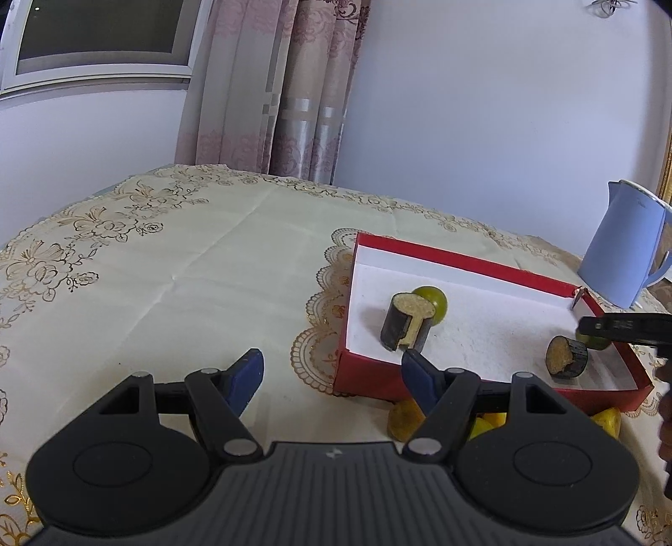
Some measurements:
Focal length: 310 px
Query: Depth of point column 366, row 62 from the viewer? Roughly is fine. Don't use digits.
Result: Forty-two inches.
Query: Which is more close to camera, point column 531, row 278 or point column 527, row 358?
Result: Point column 527, row 358.
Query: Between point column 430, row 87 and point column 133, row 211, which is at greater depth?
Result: Point column 430, row 87.
